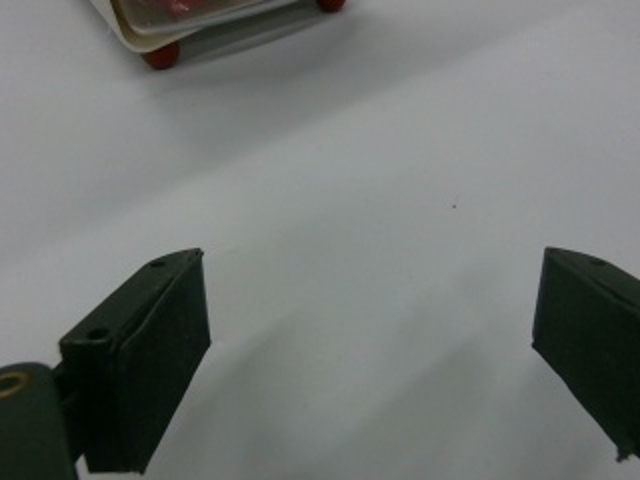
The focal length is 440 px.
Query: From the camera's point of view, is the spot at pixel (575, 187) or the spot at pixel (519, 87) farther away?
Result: spot at pixel (519, 87)
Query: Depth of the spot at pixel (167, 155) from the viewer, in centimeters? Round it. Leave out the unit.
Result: 16
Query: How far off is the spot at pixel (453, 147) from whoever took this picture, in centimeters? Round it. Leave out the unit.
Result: 17
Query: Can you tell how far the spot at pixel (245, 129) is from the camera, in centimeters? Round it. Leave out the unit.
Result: 17
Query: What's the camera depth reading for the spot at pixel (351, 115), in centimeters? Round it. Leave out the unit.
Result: 18
